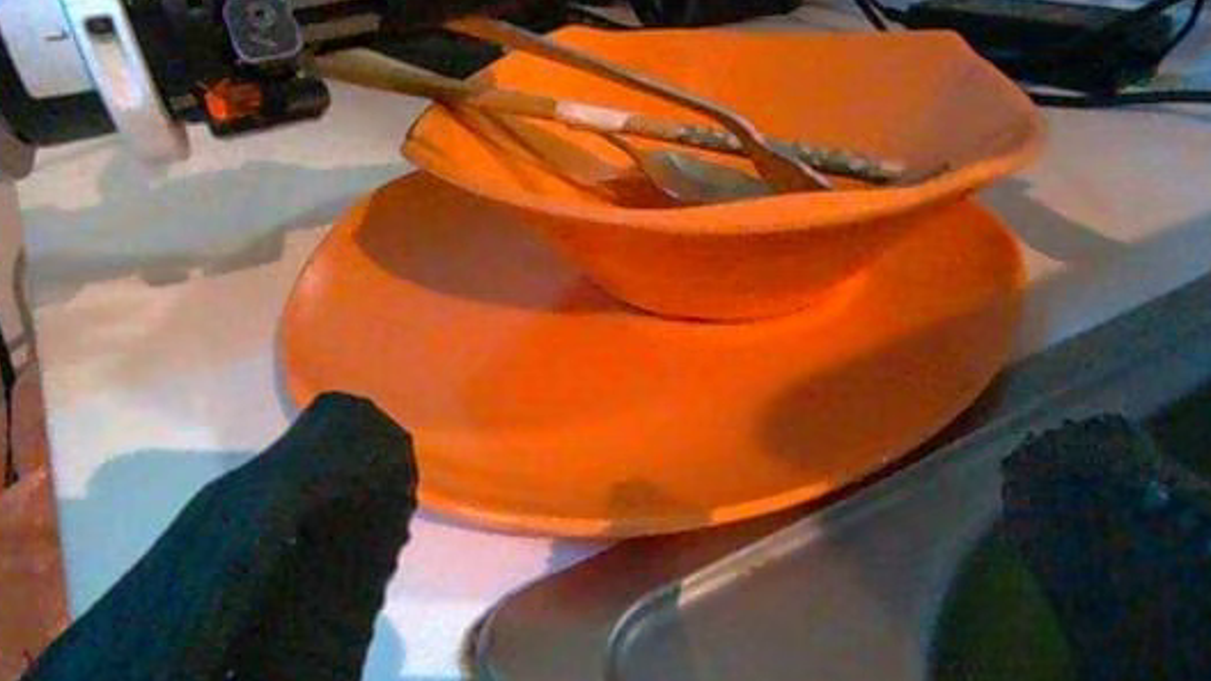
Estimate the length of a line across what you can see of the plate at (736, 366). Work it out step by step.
Actual span ≈ 19.4 cm
Endpoints: (280, 343), (990, 379)
Apparent span = √((990 − 280)² + (379 − 343)²) = 711 px
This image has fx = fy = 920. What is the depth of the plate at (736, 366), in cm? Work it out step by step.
Depth = focal length × actual span / apparent span = 920 × 19.4 / 711 = 25.1 cm
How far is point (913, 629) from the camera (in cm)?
18.8
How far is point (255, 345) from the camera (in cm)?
29.2
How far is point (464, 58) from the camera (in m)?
0.295
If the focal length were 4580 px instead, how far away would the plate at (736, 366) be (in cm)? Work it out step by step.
Depth = focal length × actual span / apparent span = 4580 × 19.4 / 711 = 125.0 cm
